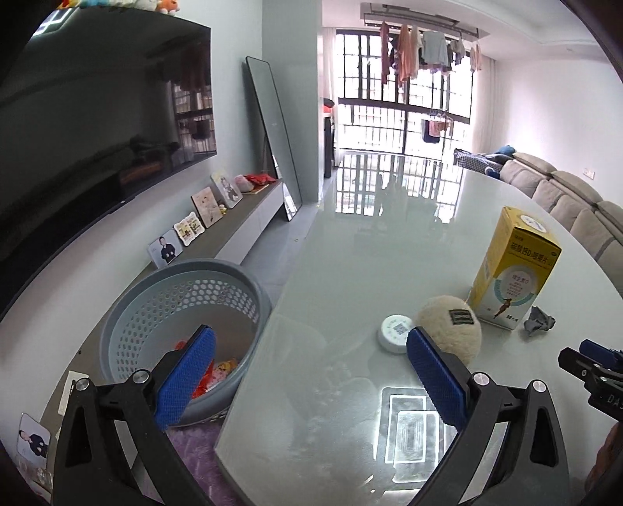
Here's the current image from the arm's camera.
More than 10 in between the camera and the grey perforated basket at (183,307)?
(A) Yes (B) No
(A) Yes
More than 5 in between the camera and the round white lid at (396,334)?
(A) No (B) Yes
(B) Yes
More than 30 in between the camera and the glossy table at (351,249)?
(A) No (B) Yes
(A) No
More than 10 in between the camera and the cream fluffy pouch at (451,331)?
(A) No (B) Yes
(A) No
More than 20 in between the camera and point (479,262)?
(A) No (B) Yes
(A) No
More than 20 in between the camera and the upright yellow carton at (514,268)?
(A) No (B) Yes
(A) No
